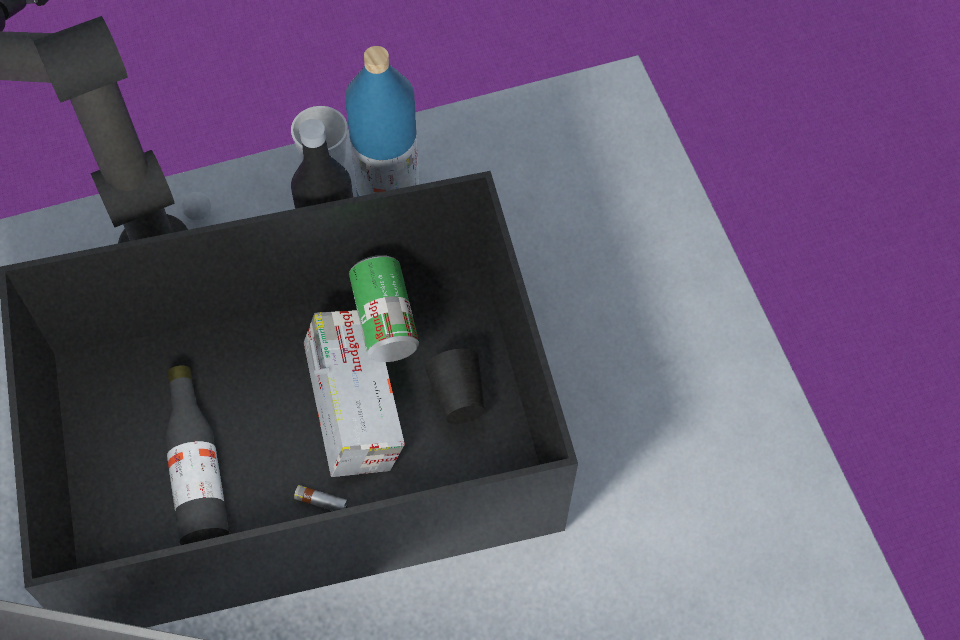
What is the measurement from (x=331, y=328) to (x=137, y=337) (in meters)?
0.283

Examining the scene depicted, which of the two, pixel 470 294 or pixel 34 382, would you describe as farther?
pixel 470 294

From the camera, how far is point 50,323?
5.550 ft

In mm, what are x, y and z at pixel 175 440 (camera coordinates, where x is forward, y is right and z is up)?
(1643, -376, -149)

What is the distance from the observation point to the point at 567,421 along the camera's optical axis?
1.726 meters

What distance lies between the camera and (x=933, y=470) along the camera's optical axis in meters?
2.624

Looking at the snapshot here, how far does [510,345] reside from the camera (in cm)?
172.9

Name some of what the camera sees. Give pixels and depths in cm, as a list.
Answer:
- box [352, 398]: 163.9 cm
- bottle [193, 465]: 162.4 cm

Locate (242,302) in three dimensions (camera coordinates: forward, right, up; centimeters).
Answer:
(176.0, -31.4, 2.3)

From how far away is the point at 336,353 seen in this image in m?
1.666

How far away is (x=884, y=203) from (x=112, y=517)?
1.915 meters

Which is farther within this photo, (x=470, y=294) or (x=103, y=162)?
(x=470, y=294)

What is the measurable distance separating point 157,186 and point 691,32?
1808 mm

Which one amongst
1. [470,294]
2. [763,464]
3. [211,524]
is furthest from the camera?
[470,294]

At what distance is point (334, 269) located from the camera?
174.4 cm

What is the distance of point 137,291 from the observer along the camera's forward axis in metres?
1.676

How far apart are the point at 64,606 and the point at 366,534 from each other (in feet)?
1.112

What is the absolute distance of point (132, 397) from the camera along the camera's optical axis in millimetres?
1732
